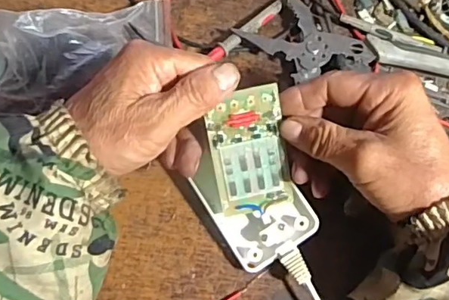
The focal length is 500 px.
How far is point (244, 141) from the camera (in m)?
0.335
